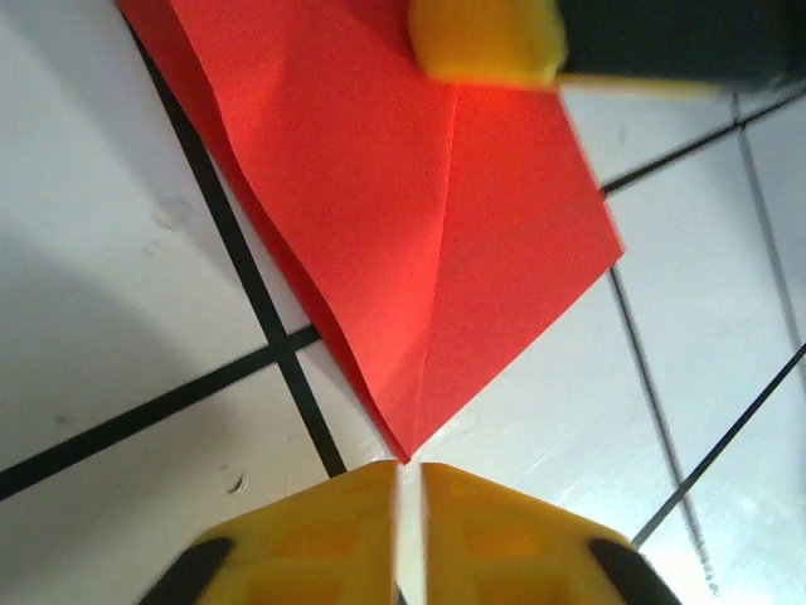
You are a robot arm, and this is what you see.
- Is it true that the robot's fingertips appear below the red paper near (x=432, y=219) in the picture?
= Yes.
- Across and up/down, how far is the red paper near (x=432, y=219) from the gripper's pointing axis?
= Right 0.6 cm, up 3.9 cm.
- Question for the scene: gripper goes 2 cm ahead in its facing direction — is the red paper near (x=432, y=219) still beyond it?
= Yes.
